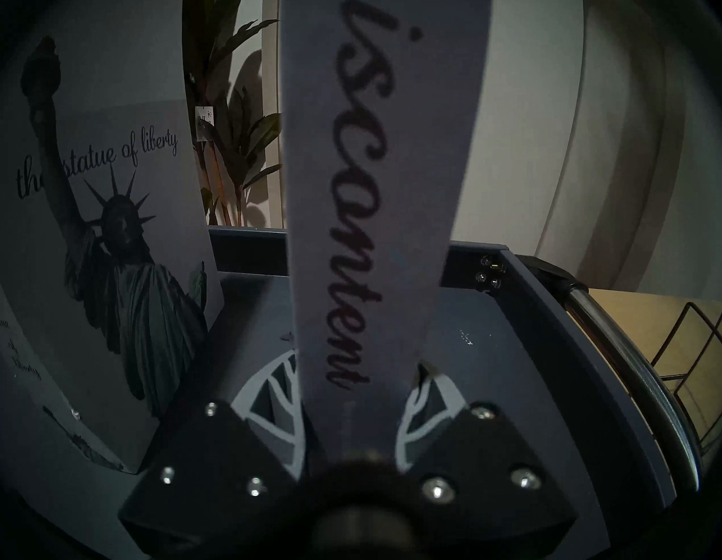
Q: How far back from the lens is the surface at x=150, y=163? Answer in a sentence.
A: Along the camera's viewing axis, the surface at x=150, y=163 is 14.6 cm out.
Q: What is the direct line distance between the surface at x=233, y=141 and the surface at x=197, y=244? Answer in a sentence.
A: Measured in 3D, the distance from the surface at x=233, y=141 to the surface at x=197, y=244 is 104.0 cm.
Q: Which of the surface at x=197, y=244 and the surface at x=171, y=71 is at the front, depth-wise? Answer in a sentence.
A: For the surface at x=197, y=244 versus the surface at x=171, y=71, closer to the camera is the surface at x=171, y=71.
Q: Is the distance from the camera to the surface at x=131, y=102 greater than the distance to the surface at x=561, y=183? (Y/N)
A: N
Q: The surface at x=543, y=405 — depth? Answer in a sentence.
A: From the lens, the surface at x=543, y=405 is about 18.6 cm away.
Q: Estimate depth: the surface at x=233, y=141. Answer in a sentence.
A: Looking through the camera, the surface at x=233, y=141 is about 103.0 cm away.
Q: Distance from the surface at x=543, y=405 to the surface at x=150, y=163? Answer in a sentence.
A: As the crow flies, the surface at x=150, y=163 to the surface at x=543, y=405 is 30.8 cm.
